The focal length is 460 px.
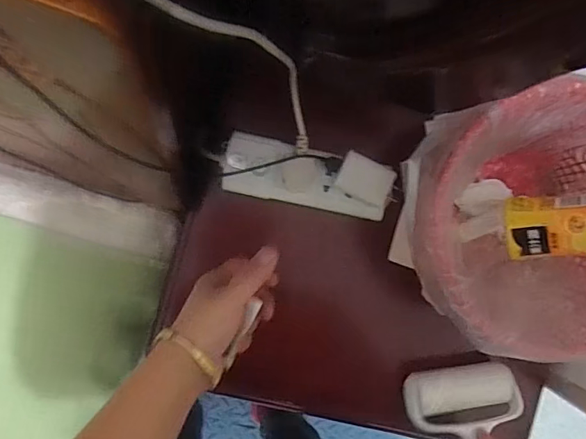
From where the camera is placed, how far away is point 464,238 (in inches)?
19.37

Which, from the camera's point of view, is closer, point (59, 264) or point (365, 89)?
point (59, 264)

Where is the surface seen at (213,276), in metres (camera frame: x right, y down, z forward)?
(-0.067, 0.048, 0.391)

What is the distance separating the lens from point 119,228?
1.558ft

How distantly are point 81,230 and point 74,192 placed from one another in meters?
0.039

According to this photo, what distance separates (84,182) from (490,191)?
419 millimetres

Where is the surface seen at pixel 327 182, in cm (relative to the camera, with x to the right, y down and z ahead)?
(3.5, -3.8, 46.2)

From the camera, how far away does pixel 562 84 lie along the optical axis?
370 millimetres

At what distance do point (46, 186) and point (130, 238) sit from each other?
9.2cm

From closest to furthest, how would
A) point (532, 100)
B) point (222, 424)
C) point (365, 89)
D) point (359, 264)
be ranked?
point (532, 100)
point (365, 89)
point (359, 264)
point (222, 424)

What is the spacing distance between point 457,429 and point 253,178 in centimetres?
32.5

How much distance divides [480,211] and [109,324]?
1.345ft

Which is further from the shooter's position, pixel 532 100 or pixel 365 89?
pixel 365 89

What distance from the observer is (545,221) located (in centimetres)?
40.8

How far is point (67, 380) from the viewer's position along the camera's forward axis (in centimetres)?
46.9

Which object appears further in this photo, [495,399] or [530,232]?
[495,399]

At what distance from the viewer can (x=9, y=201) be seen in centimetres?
44.0

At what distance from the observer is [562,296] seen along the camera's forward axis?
0.439 m

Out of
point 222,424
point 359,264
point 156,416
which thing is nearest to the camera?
point 156,416

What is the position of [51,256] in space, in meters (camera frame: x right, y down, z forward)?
(-0.228, 0.035, 0.444)

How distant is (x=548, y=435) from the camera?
1072mm

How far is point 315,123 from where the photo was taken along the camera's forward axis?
548 mm

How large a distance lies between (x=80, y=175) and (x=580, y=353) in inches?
18.92
